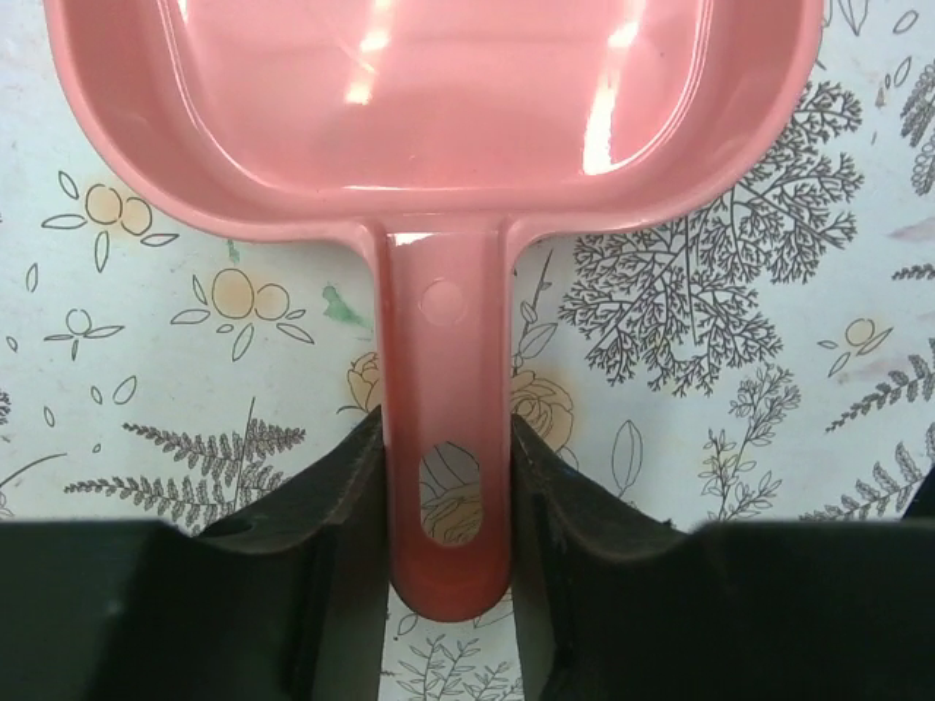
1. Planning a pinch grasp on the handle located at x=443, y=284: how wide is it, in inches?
1.0 inches
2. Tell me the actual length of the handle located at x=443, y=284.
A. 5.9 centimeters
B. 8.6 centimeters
B. 8.6 centimeters
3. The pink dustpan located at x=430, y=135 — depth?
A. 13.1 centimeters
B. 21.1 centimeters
A. 13.1 centimeters
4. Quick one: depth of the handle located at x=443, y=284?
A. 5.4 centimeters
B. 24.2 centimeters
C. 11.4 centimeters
C. 11.4 centimeters
